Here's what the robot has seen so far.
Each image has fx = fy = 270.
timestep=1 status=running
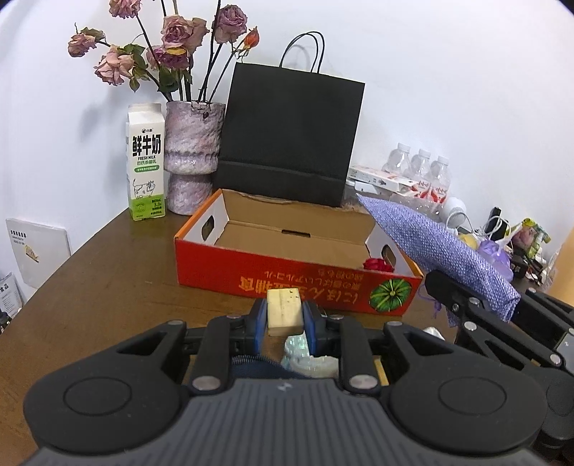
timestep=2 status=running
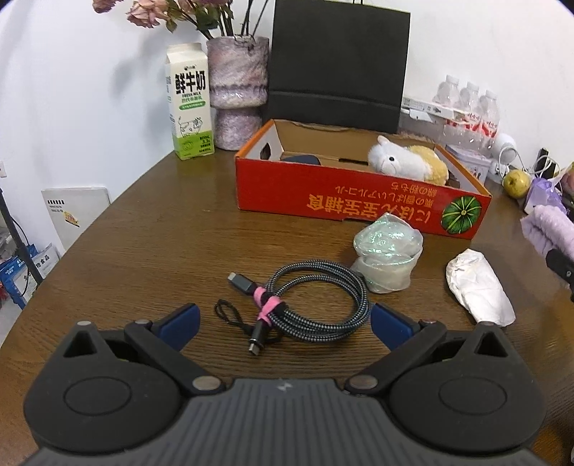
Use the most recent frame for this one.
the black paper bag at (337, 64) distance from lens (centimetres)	40.7
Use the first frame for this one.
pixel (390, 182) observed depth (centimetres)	49.6
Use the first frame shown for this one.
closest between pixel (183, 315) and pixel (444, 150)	pixel (183, 315)
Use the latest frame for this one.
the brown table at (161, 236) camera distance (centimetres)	28.9
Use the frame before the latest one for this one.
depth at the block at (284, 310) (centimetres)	14.2
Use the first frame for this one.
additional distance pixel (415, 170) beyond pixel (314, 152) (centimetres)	10.9
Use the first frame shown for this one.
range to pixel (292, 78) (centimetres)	43.7
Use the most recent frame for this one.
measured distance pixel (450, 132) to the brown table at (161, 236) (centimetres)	62.0
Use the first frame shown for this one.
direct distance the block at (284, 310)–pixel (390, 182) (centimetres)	43.8
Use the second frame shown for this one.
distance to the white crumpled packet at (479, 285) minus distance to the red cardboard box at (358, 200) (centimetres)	-8.1
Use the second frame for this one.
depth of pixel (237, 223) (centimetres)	31.4
